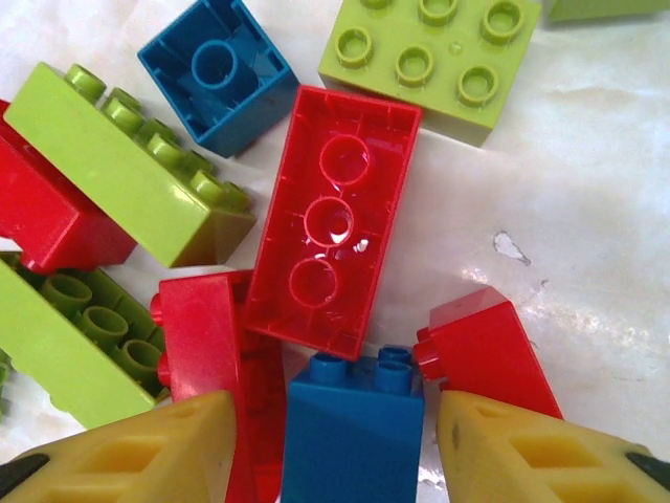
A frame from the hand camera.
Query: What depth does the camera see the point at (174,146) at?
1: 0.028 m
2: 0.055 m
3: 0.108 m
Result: 3: 0.108 m
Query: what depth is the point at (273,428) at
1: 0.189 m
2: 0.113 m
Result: 2: 0.113 m
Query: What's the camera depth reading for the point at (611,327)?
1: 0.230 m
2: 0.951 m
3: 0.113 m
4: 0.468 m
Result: 3: 0.113 m
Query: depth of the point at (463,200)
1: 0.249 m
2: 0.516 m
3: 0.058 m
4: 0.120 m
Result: 4: 0.120 m
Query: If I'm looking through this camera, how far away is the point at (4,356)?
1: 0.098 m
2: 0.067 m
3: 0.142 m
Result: 3: 0.142 m
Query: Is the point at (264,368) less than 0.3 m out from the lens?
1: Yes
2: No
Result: 1: Yes
